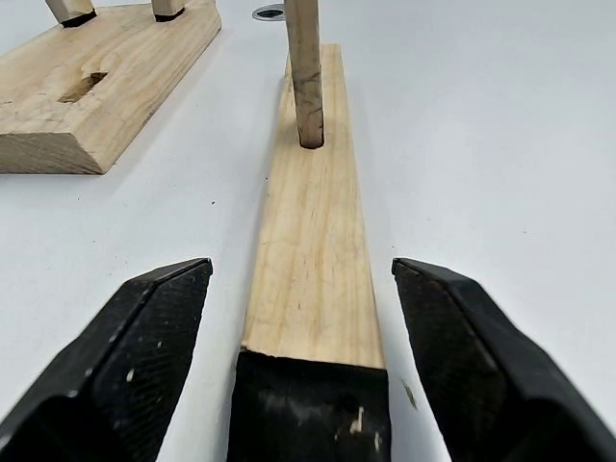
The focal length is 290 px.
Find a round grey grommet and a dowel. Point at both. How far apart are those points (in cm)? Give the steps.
Round grey grommet: at (266, 14), depth ~ 31.6 cm
Dowel: at (309, 89), depth ~ 10.7 cm
Gap in the image plane ~ 19.9 cm
Depth gap = 31.6 - 10.7 = 20.9 cm
Total distance = sqrt(gap in the image plane**2 + depth gap**2) = sqrt(19.9**2 + 20.9**2) = 28.9 cm
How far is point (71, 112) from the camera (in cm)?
15.1
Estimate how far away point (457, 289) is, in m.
0.068
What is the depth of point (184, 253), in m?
0.127
